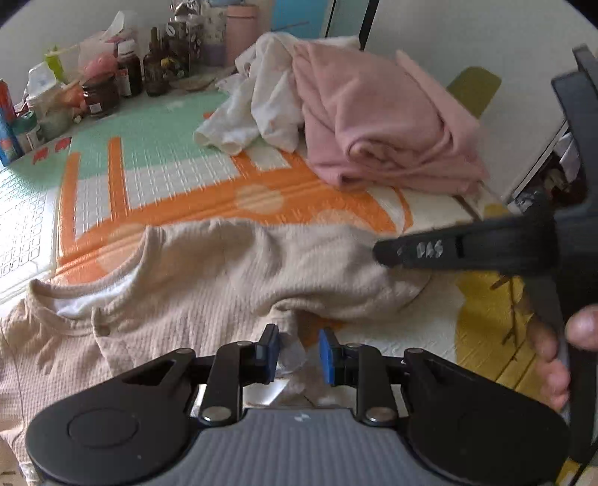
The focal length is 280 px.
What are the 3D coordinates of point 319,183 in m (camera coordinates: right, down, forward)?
(0.020, -0.088, 0.298)

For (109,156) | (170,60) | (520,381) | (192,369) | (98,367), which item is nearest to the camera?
(192,369)

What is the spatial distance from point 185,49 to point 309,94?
31.7 centimetres

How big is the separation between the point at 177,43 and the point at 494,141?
56.99 inches

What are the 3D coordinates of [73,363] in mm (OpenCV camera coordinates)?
(-162, 71, 140)

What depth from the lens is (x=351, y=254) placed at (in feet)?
0.68

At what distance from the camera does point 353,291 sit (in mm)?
193

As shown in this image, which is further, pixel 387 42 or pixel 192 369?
pixel 387 42

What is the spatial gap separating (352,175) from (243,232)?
0.461 feet

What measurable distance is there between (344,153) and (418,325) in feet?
0.59

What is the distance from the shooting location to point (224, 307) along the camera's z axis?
189 millimetres

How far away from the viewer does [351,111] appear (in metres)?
0.27

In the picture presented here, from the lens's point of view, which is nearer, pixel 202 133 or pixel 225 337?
pixel 225 337

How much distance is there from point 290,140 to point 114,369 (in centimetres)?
30.5

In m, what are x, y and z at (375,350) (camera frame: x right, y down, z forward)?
(0.028, 0.032, 0.099)

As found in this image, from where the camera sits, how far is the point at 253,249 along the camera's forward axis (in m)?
0.21

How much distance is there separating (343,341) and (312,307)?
0.04 metres

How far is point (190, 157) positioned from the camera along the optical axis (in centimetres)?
30.0

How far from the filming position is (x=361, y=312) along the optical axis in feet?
0.65

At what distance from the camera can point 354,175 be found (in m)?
0.28

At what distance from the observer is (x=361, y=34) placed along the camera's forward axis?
3.555ft

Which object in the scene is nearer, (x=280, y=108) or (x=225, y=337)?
(x=225, y=337)

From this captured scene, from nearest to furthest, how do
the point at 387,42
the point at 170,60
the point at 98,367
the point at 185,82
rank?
the point at 98,367 → the point at 170,60 → the point at 185,82 → the point at 387,42
